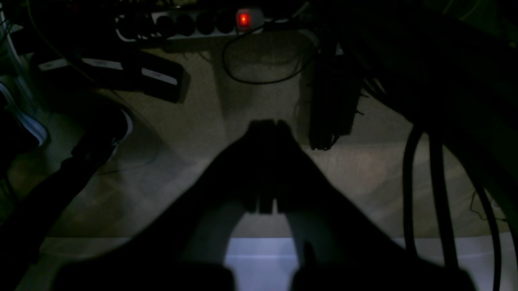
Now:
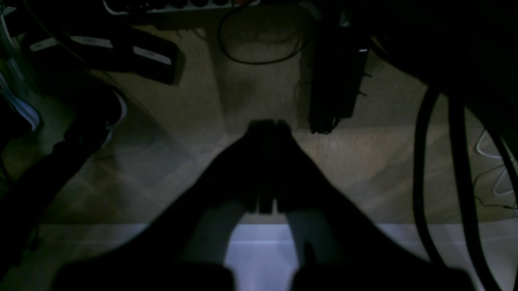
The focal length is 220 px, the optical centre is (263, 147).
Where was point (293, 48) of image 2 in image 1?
[293, 69]
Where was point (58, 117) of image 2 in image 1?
[65, 133]
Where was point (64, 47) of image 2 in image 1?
[75, 68]
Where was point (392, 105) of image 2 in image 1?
[389, 122]
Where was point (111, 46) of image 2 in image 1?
[121, 68]
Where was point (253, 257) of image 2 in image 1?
[254, 271]
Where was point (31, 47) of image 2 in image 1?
[40, 66]
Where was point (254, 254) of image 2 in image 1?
[254, 268]
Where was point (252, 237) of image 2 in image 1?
[252, 251]
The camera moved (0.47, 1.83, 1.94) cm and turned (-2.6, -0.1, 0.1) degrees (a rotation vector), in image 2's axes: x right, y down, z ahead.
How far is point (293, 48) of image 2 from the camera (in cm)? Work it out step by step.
Match in image 1: (293, 69)
Lens distortion: small
With the camera's turn undone = (293, 69) rotated by (2.6, 0.1, -0.1) degrees = (294, 57)
Parallax in y = 57 − 48 = 9 px, too small to triangulate
Estimated depth ≈ 55.7 cm
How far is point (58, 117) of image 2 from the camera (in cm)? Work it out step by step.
Match in image 1: (65, 133)
Lens distortion: small
With the camera's turn undone = (65, 133) rotated by (2.6, 0.1, -0.1) degrees = (65, 123)
Parallax in x = 65 − 58 = 7 px, too small to triangulate
Estimated depth ≈ 70.0 cm
